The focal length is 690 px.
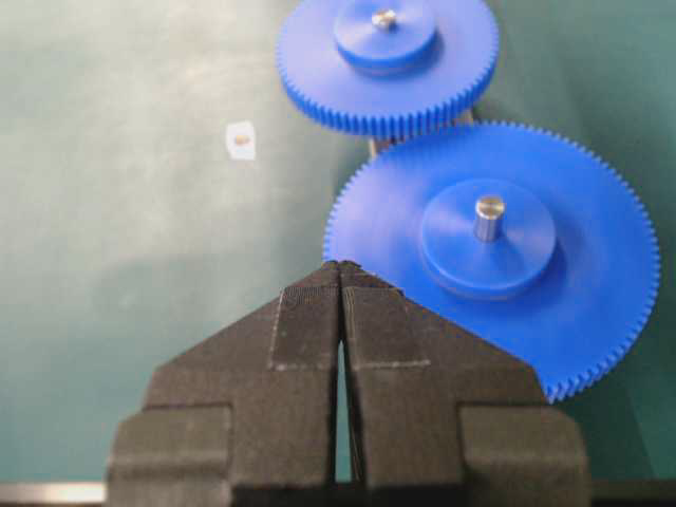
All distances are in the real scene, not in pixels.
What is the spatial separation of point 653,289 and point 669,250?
7.9 cm

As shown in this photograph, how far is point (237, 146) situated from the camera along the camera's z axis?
0.424m

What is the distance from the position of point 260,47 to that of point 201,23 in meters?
0.054

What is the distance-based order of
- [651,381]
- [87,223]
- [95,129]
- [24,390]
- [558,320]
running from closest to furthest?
[558,320]
[651,381]
[24,390]
[87,223]
[95,129]

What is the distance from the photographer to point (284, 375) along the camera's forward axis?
0.301ft

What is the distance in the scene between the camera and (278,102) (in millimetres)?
440

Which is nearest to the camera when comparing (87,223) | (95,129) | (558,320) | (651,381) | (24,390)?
(558,320)

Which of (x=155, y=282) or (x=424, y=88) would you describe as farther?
(x=155, y=282)

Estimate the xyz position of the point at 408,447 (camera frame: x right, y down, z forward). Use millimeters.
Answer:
(9, 21, 80)

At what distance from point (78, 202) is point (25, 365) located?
4.19 inches

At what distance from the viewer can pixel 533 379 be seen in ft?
0.296

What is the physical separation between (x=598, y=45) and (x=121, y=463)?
1.437ft

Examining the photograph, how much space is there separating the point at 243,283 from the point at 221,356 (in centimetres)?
27.6

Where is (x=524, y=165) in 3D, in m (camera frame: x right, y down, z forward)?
(0.092, -0.047, 0.330)

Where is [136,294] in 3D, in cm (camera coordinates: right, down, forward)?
(-10.7, 1.7, 37.5)

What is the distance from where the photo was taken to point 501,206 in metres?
0.287

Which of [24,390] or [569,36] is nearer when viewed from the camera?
[24,390]

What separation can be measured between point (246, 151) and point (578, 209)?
7.95 inches

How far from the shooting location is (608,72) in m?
0.423

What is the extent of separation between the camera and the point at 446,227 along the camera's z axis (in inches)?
12.04

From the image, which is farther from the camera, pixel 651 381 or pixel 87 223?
pixel 87 223

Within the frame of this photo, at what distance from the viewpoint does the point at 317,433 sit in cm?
8.5

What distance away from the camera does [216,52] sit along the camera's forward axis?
472 mm
